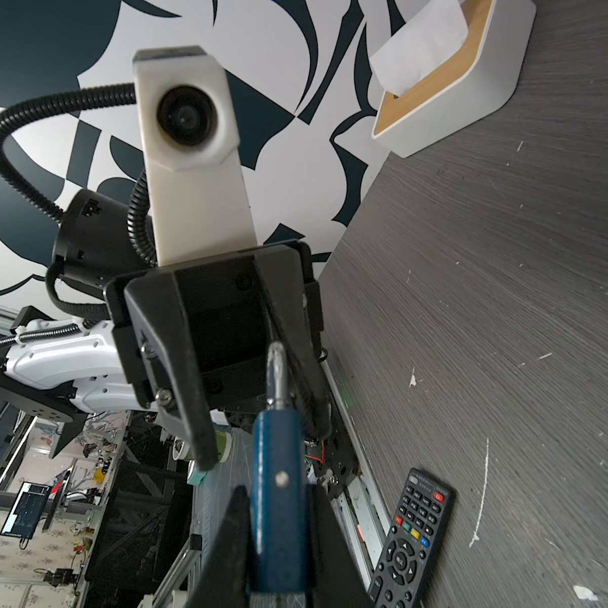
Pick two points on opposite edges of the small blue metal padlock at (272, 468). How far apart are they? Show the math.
Actual size ~ 1.2 cm
Edge pixels: (252, 468), (303, 468)
Size in the image = 303 - 252 = 51 px
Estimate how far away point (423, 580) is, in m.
0.277
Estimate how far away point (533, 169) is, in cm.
31.8
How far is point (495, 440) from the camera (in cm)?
27.2
